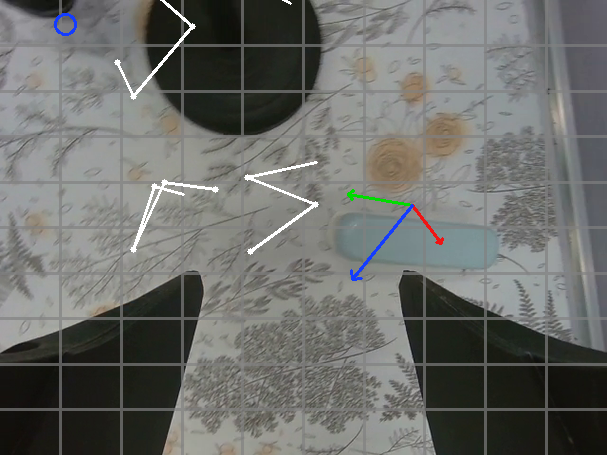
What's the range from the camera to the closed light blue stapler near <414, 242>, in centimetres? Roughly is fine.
~22 cm.
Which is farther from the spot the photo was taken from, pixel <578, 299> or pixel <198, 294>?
Pixel <578, 299>.
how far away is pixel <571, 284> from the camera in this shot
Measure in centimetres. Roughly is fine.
~28 cm.
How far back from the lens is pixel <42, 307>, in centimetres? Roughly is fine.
~26 cm.
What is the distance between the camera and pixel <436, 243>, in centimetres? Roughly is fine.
~22 cm.
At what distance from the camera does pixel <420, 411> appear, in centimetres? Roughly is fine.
~28 cm.
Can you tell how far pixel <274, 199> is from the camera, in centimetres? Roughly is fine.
~26 cm.
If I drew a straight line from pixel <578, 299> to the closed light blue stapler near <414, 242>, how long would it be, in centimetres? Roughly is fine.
~16 cm.
